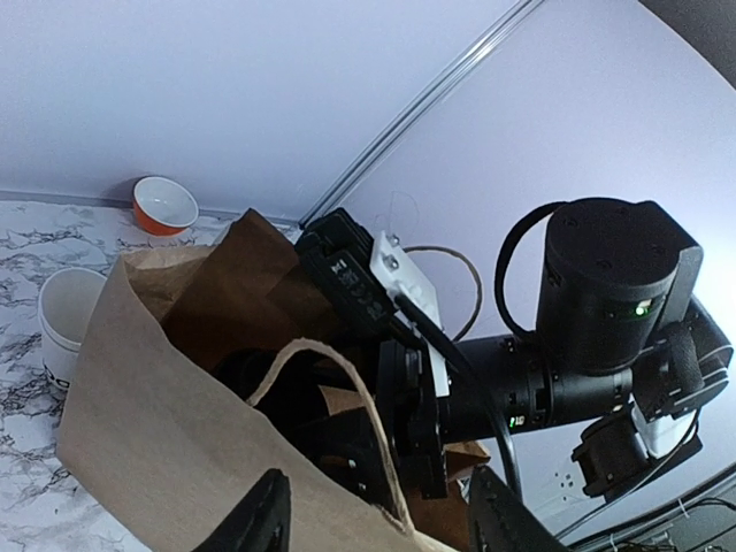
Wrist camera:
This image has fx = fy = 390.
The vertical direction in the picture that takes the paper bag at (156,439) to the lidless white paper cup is up.
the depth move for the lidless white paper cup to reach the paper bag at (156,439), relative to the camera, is closer
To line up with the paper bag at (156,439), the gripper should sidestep left.
